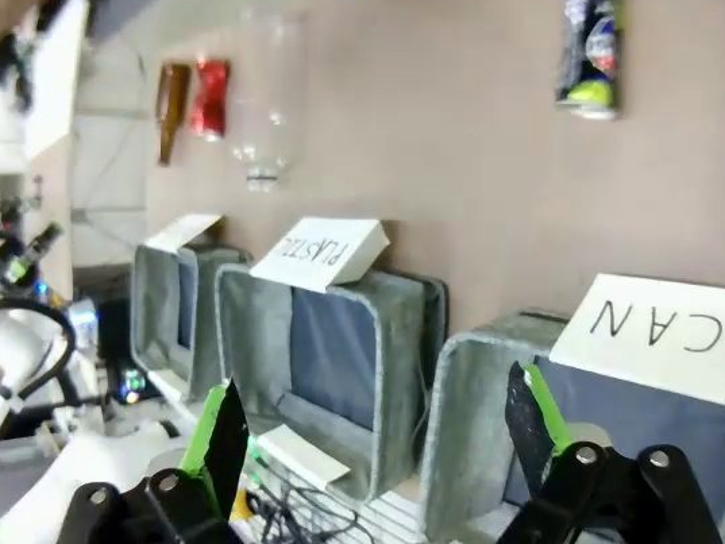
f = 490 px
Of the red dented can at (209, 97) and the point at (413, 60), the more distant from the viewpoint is the red dented can at (209, 97).
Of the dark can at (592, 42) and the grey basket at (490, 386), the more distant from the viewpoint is the grey basket.
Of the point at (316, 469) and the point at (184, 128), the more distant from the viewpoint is the point at (184, 128).
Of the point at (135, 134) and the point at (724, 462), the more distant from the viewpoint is the point at (135, 134).
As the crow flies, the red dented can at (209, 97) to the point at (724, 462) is 80.3 cm.
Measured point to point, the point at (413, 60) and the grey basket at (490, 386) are 34.0 cm apart.
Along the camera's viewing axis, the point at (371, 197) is 54.9 cm out.
